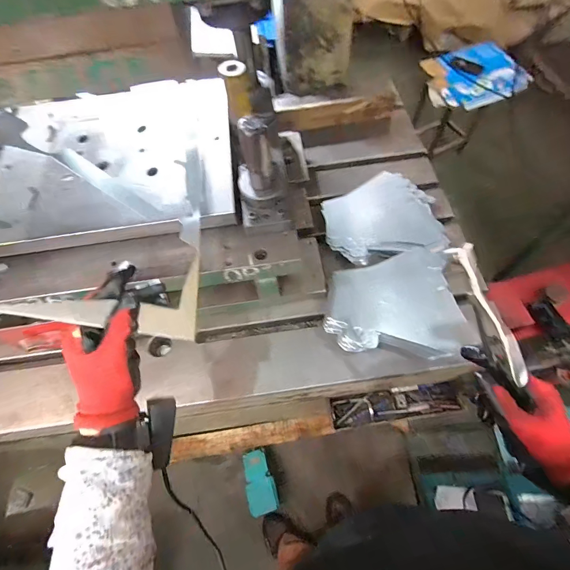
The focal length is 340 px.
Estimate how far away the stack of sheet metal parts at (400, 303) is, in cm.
58.2
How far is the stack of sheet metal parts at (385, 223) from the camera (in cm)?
73.2
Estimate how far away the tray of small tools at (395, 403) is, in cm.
80.9
